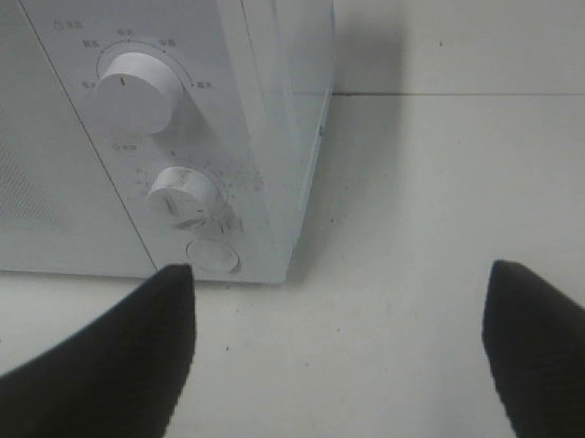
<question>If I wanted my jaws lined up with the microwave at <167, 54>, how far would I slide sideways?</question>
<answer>That's 7.8 cm left.</answer>
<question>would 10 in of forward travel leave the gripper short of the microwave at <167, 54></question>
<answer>No.</answer>
